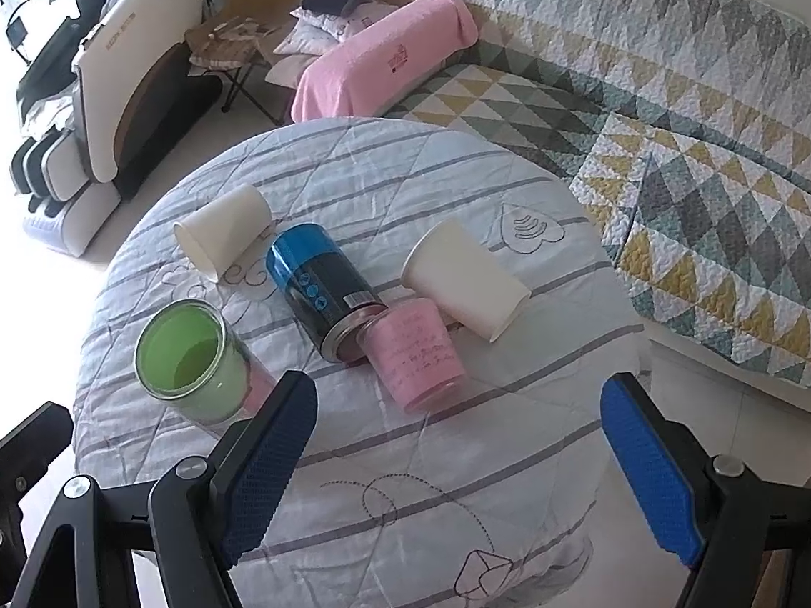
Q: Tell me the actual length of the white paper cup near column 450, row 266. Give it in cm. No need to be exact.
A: around 9 cm
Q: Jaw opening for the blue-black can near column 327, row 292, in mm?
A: 60 mm or so.
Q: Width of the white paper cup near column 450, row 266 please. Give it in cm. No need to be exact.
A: I'd put it at 6 cm.
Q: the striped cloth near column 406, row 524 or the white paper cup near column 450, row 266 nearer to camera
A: It looks like the striped cloth is nearer.
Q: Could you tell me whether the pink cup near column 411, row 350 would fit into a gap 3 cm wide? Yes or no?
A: no
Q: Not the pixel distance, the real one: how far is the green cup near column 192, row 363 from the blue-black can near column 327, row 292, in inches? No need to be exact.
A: Looks like 5 in.
